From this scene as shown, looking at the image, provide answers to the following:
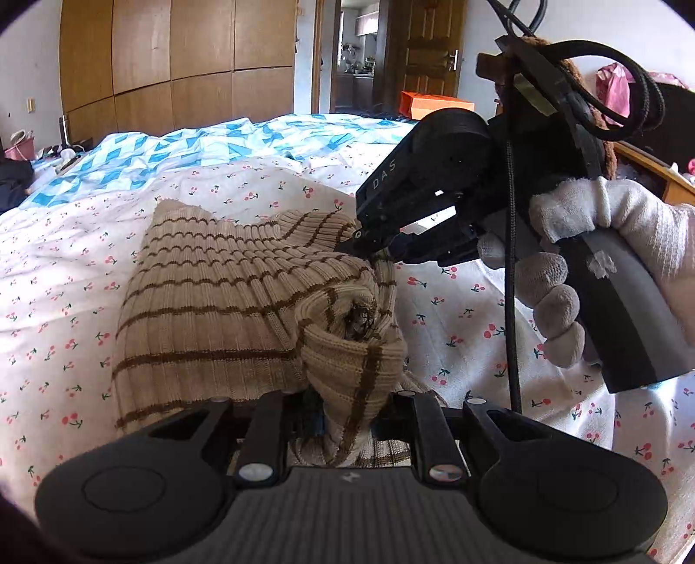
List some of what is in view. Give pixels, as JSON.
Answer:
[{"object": "cherry-print sheet", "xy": [65, 278]}, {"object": "tan striped knit garment", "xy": [209, 304]}]

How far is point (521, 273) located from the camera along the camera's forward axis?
0.427 feet

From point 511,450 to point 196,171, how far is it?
0.54m

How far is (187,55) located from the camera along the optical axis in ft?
4.67

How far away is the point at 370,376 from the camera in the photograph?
10.9 cm

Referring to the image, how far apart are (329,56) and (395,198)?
4257mm

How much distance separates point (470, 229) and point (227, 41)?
2.26 m

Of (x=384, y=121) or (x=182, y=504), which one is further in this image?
(x=384, y=121)

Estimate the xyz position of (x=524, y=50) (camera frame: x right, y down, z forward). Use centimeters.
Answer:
(8.0, -11.5, 9.8)

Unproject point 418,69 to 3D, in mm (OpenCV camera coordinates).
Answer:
(593, -2016, 2237)

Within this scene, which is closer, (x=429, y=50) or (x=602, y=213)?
(x=602, y=213)

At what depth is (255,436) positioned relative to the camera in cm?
7.3

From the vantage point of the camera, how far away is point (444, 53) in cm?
192.1

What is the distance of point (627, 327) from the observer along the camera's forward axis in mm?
91

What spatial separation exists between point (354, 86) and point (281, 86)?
10.934 feet

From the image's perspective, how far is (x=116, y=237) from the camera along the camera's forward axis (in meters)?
0.33

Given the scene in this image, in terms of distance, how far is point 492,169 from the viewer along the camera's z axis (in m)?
0.14

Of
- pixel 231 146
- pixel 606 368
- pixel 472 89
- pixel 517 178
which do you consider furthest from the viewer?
pixel 472 89
